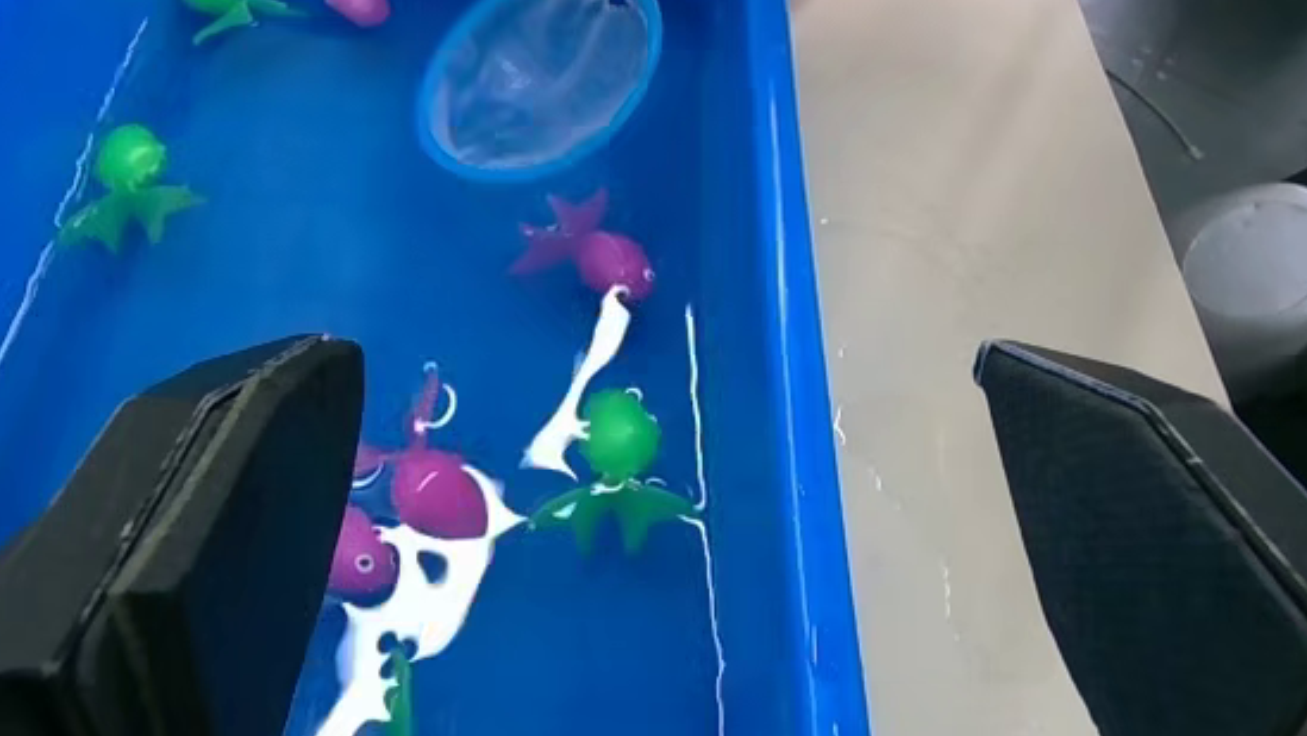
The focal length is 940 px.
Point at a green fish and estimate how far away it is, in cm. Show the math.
Pixel: (132, 156)
Endpoints: (69, 244), (165, 158)
Span in pixels = √((165 - 69)² + (244 - 158)²) = 129 px
Real span ≈ 3.2 cm
Distance = focal length · real span / span in pixels = 940 · 3.2 / 129 = 23.3 cm
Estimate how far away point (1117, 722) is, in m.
0.07
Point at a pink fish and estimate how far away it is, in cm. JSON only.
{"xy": [608, 258], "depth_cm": 23.6}
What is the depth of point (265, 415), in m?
0.07
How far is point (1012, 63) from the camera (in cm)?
34.6
